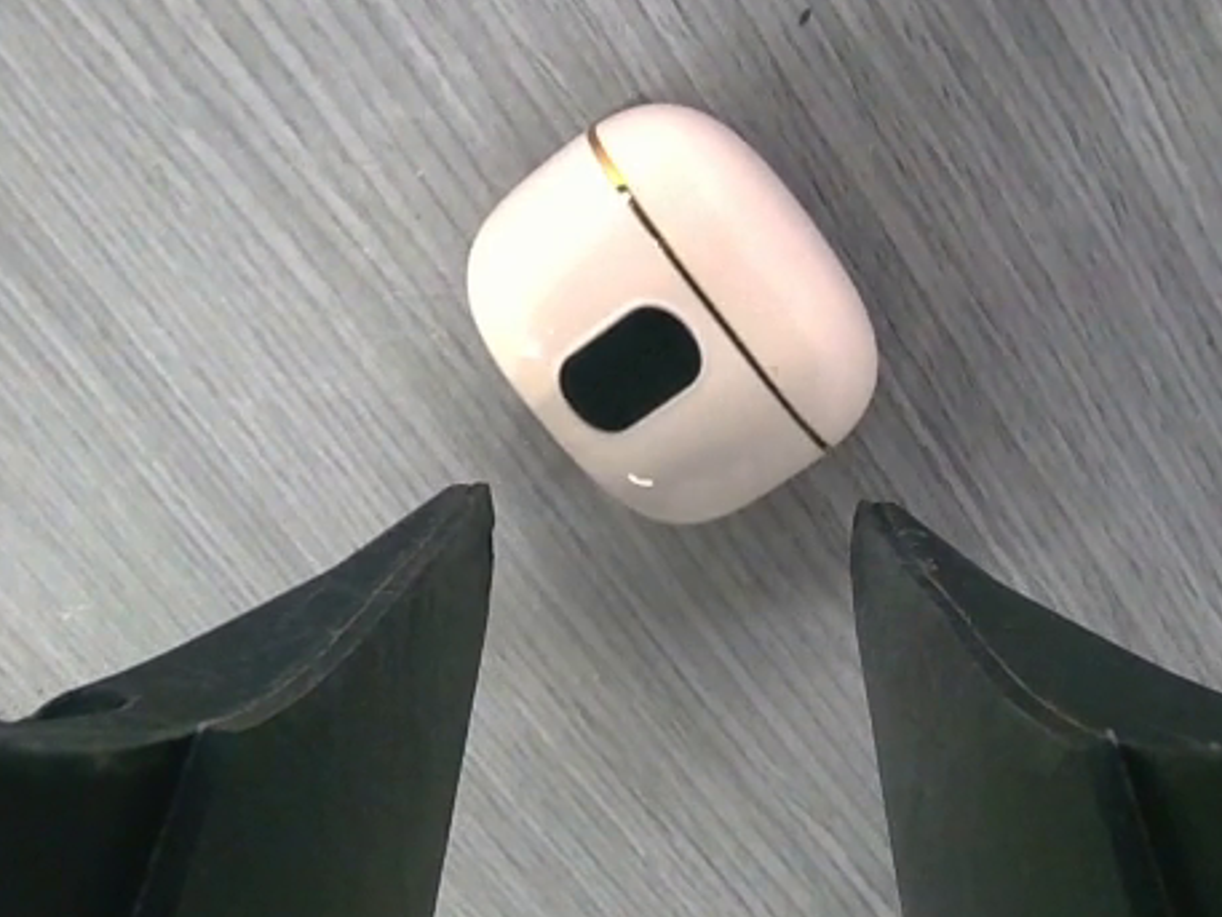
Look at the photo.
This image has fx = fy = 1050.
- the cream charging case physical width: 4.3 centimeters
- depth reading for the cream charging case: 12.9 centimeters
